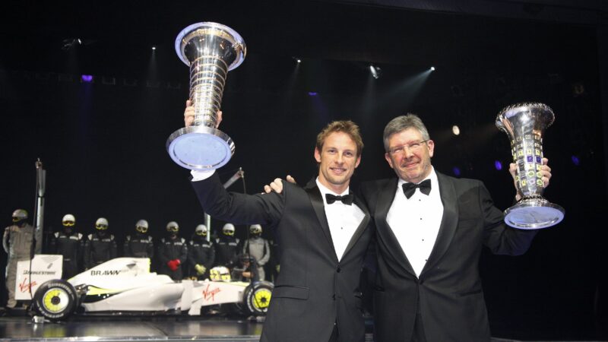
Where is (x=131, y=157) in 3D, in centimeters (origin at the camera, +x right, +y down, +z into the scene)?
(-432, -33, 1333)

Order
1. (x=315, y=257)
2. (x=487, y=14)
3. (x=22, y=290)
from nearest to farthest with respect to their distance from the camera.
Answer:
(x=315, y=257)
(x=487, y=14)
(x=22, y=290)

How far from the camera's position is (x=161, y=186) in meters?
13.6

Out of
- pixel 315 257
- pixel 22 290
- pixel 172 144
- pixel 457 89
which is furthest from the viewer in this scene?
pixel 457 89

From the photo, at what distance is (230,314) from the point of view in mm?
9109

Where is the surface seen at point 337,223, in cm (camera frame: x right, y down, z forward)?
(17, 28, 277)

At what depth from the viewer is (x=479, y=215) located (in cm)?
279

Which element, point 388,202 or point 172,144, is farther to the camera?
point 388,202

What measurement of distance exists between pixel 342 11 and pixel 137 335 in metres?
4.67

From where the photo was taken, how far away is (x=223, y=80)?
2.54 meters

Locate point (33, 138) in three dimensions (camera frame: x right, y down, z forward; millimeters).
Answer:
(-6449, -769, 12633)

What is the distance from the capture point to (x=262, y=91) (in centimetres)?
1232

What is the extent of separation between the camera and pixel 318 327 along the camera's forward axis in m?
2.48

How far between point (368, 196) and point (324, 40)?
5200mm

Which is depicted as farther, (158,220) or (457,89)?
(158,220)

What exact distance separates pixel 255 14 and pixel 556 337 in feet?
18.1

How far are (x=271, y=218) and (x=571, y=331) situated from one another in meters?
5.82

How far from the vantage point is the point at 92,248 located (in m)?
11.1

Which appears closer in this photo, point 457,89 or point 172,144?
point 172,144

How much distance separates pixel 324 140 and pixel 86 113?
10.9m

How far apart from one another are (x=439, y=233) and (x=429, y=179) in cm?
36

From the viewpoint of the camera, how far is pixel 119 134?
13.1 m

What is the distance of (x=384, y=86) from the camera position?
1152 cm
